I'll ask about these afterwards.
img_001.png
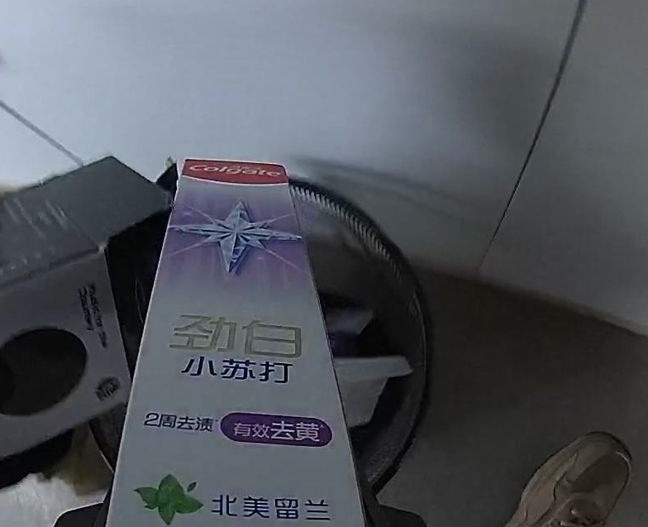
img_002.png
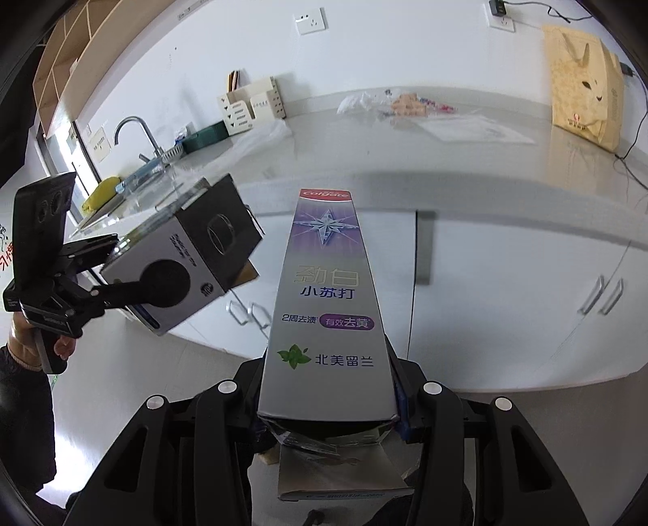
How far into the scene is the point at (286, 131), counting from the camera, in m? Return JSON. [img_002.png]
{"value_m": 0.430}

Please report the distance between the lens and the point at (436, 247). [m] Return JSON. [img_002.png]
{"value_m": 0.292}

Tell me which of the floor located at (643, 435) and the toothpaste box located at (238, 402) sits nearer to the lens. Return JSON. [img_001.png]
{"value": "toothpaste box"}

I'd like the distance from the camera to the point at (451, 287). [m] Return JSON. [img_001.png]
{"value_m": 0.538}

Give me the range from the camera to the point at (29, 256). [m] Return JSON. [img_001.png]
{"value_m": 0.163}

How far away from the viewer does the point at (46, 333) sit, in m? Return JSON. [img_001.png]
{"value_m": 0.169}

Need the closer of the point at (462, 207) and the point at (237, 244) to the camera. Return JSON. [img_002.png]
{"value": "point at (237, 244)"}

